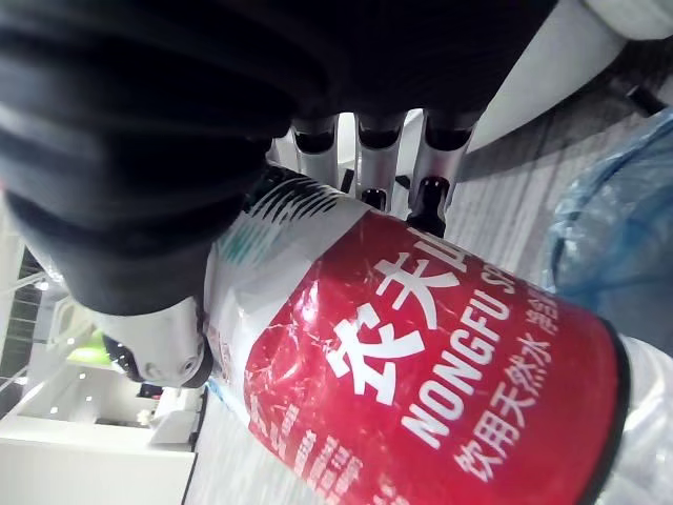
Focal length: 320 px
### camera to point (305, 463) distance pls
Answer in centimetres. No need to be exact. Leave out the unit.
7

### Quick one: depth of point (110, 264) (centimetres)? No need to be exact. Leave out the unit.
5

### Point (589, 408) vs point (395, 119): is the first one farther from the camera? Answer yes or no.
No

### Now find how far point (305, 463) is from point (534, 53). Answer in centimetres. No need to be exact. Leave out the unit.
47

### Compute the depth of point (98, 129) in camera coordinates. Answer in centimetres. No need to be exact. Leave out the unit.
4

